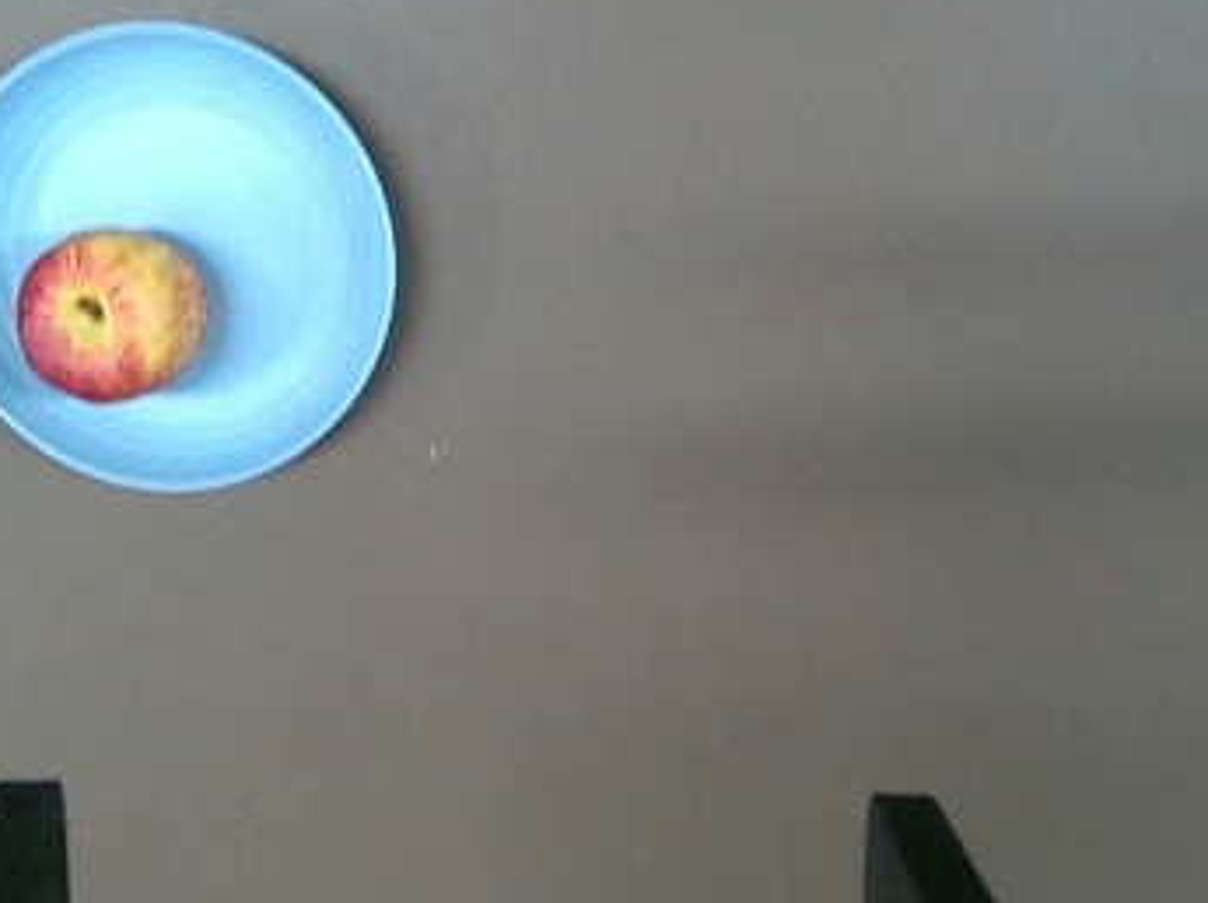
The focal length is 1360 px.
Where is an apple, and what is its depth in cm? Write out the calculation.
Position in the image: (110, 309)
Endpoints: (19, 316), (208, 316)
Span in the image = 208 - 19 = 189 px
Physical span ≈ 7.4 cm
Depth = focal length · physical span / span in the image = 1360 · 7.4 / 189 = 53.2 cm
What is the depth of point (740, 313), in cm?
60.4
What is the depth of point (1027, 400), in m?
0.61
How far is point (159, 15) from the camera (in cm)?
58.0
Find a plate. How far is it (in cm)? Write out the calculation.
Position in the image: (173, 131)
Endpoints: (162, 22), (162, 488)
Span in the image = 488 - 22 = 466 px
Physical span ≈ 20.0 cm
Depth = focal length · physical span / span in the image = 1360 · 20.0 / 466 = 58.4 cm
